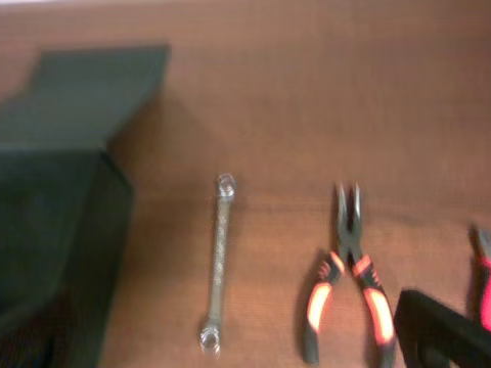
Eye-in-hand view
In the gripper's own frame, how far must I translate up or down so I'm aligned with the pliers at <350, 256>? Down 11.1 cm.
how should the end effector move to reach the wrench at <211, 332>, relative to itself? Left 2.0 cm, then down 15.9 cm, then forward 12.8 cm.
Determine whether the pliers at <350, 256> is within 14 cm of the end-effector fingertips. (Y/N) N.
